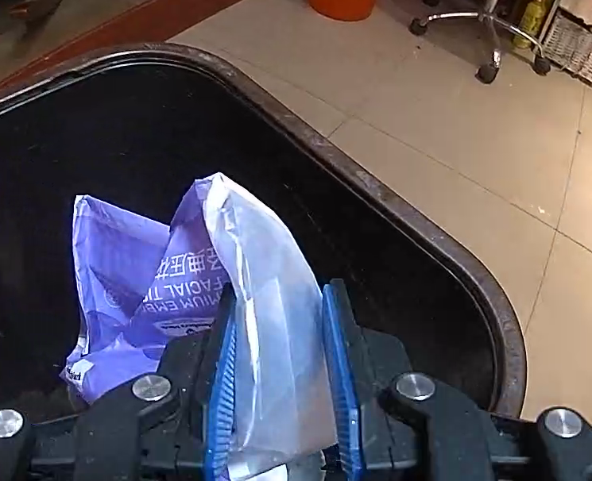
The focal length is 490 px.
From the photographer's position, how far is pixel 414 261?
0.226 meters

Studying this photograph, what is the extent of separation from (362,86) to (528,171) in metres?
0.495

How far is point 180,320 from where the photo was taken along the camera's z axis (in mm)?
137

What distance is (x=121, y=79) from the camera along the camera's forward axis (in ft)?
0.889

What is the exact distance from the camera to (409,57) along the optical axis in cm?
136.9

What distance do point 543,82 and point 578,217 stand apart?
0.590 m

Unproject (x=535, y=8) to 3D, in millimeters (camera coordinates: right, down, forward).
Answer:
(843, -773, 1401)

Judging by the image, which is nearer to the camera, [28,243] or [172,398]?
[172,398]

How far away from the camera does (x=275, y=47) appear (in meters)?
1.305

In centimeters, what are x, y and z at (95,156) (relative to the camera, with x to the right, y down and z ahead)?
(-13.0, -5.2, 29.5)

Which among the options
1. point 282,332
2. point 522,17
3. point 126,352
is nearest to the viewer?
point 282,332

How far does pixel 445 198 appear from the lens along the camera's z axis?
1051 mm

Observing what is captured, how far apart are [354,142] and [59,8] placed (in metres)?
0.841

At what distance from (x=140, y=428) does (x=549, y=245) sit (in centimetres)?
111.9

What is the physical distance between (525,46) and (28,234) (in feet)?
5.582

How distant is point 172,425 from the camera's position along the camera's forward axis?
0.242 feet

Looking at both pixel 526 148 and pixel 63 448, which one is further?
pixel 526 148

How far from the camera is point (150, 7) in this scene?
1.140m

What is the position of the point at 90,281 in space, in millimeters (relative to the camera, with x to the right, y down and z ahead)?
(-71, 16, 158)

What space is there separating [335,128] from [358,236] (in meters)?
0.924

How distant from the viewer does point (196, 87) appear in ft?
0.915

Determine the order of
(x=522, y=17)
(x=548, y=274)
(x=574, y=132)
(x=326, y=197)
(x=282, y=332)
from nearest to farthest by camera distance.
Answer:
(x=282, y=332) → (x=326, y=197) → (x=548, y=274) → (x=574, y=132) → (x=522, y=17)

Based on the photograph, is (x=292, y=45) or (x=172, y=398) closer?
(x=172, y=398)
